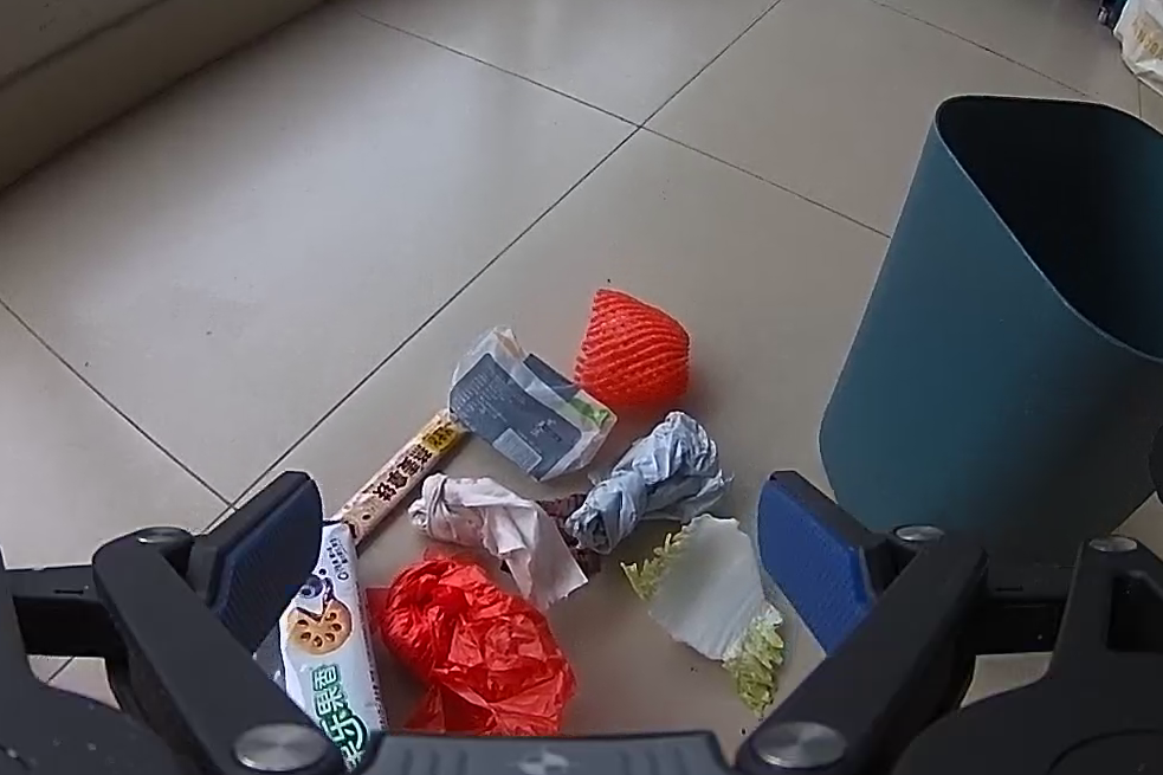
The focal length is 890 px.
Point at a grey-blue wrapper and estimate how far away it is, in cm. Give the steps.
Location: (525, 402)
Edge pixels: (461, 360), (590, 461)
Span in pixels = √((590 - 461)² + (461 - 360)²) = 164 px
Real span ≈ 11.6 cm
Distance from the camera = focal length · real span / span in pixels = 890 · 11.6 / 164 = 63.0 cm
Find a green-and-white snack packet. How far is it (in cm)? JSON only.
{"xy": [325, 650], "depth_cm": 46.4}
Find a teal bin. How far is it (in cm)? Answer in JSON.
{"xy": [1060, 341], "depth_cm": 36.7}
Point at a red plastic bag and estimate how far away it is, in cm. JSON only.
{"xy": [473, 640], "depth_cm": 47.7}
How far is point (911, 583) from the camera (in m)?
0.085
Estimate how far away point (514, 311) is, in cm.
74.4
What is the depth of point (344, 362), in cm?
68.7
